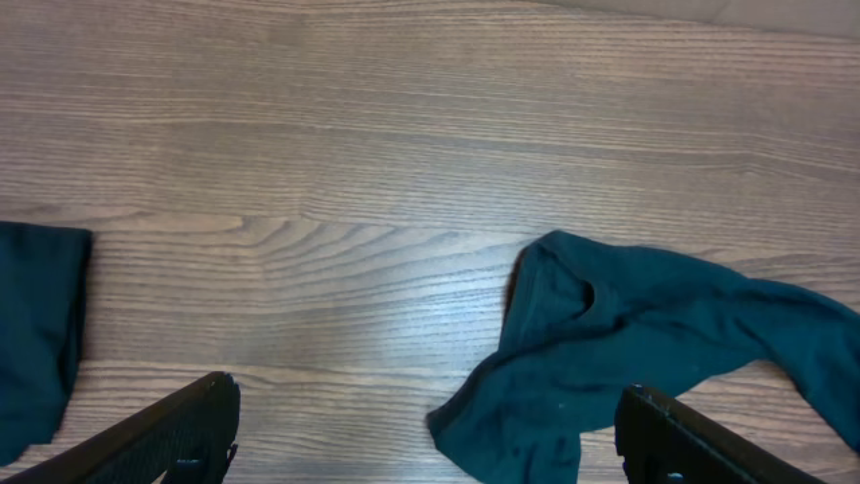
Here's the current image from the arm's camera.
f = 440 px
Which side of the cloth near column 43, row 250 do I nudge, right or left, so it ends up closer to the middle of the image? Left.
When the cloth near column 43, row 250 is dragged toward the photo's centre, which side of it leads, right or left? Right.
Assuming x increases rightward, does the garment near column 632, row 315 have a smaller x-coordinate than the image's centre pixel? No.
